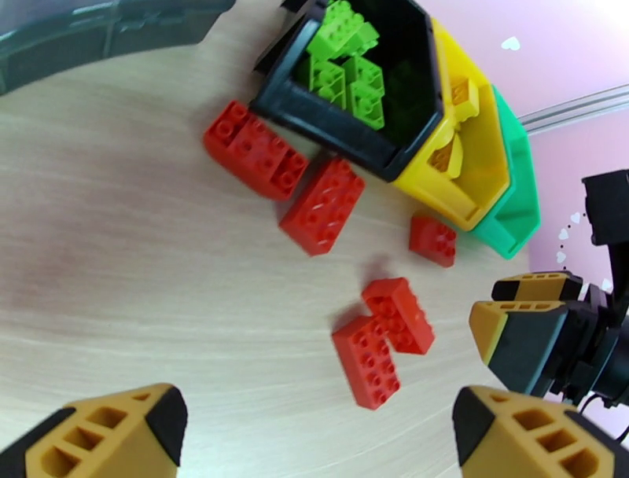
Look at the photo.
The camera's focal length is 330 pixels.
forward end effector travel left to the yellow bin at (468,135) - 278 mm
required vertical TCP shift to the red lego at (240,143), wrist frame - up: 54 mm
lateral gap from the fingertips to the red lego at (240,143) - left: 44 mm
